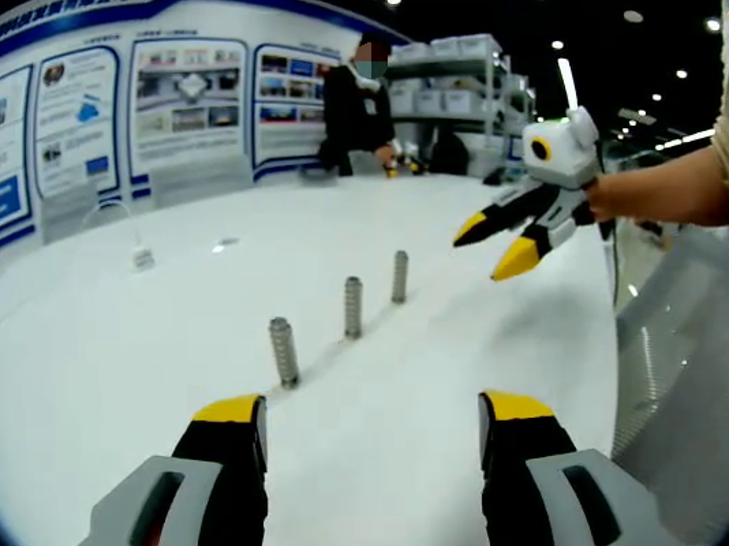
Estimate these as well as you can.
Input: Could you tell me how far apart the point at (396, 189) and the spring near (284, 351) really are?
[a] 47.7cm
[b] 196.0cm
[c] 397.2cm
[d] 96.7cm
Output: d
Input: The point at (288, 331) — depth?
[a] 18.9cm
[b] 9.5cm
[c] 75.7cm
[d] 37.8cm
Output: a
Input: How distant is the point at (160, 440) from the point at (442, 249)?
[a] 80.8cm
[b] 46.6cm
Output: b
Input: Tell me the distance between the camera and the point at (260, 378).
[a] 4.5cm
[b] 12.5cm
[c] 20.9cm
[d] 7.5cm
Output: c
